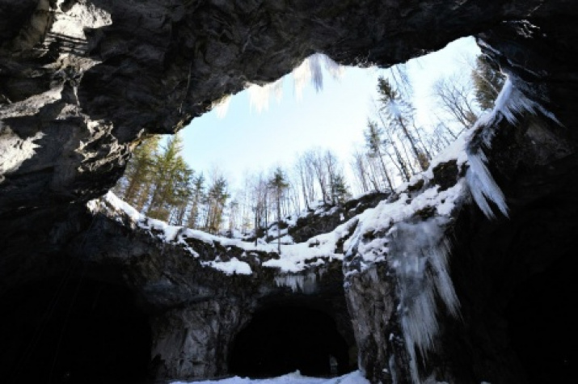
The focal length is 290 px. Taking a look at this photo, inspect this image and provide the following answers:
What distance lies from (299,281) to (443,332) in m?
8.54

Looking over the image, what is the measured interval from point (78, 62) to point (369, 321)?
8.33m

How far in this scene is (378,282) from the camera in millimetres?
7430

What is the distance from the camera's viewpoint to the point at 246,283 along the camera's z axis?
1429 cm

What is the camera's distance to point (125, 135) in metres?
7.07

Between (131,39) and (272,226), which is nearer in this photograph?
(131,39)

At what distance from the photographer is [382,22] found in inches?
210

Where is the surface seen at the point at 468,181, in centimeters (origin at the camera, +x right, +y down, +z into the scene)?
(426, -25, 693)

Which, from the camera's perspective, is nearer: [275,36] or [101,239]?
[275,36]

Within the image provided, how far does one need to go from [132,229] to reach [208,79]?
8.28m

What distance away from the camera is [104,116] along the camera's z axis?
633cm

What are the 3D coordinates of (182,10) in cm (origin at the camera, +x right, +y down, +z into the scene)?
(-185, -314, 507)

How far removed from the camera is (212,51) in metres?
5.80

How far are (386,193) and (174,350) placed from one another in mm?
16475

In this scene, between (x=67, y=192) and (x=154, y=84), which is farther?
(x=67, y=192)

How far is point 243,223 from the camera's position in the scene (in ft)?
118

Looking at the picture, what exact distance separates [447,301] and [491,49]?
5.39 metres

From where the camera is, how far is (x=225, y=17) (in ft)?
17.4

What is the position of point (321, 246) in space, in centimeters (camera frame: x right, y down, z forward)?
(165, 280, 1488)

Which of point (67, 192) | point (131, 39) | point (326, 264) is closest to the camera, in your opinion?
point (131, 39)

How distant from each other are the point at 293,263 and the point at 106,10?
12.3m

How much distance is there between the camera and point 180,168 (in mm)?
26391

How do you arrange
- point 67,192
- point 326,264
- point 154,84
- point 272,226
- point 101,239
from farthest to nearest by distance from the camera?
point 272,226
point 326,264
point 101,239
point 67,192
point 154,84
